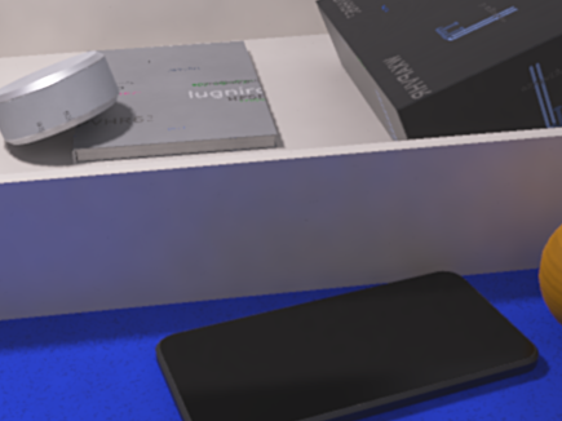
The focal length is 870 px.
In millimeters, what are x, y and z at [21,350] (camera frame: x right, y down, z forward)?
(-121, 65, 399)

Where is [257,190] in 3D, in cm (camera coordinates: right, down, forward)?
(-1.1, -0.9, 40.8)

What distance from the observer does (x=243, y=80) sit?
0.661m

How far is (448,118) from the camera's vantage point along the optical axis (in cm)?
50.1

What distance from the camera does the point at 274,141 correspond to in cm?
57.9

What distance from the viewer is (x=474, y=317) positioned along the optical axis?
0.408 m

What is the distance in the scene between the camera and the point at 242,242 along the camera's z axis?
0.421m

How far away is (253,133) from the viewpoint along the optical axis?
57.6cm

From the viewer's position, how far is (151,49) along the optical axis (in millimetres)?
728

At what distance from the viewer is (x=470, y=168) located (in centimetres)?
42.2

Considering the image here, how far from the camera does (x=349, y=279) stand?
0.442 m

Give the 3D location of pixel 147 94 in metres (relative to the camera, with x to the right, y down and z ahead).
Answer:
(-0.099, -0.086, 0.639)
